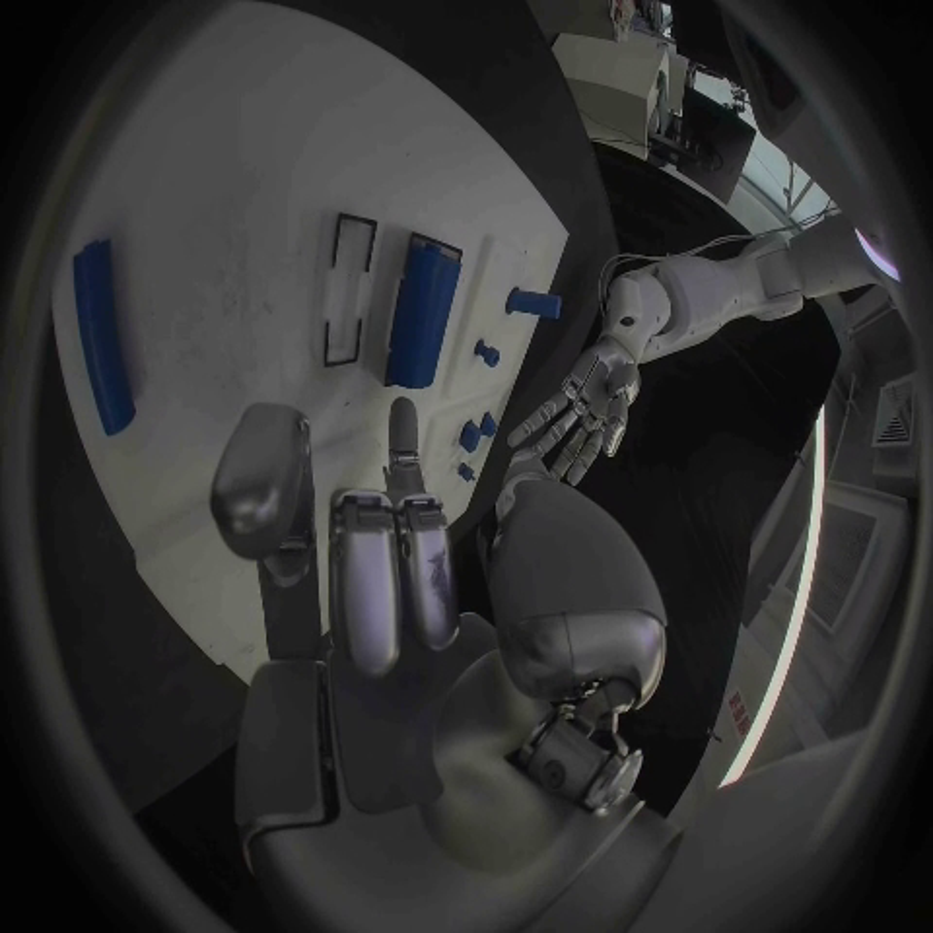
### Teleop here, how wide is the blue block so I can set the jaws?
A grasp on the blue block requires a jaw opening of about 2.8 cm.

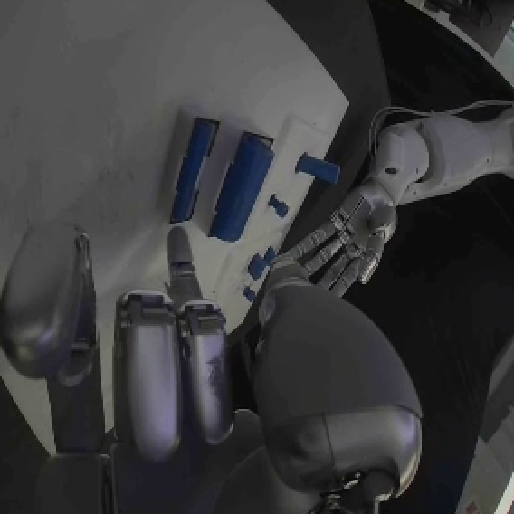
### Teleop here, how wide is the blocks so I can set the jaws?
A grasp on the blocks requires a jaw opening of about 2.6 cm.

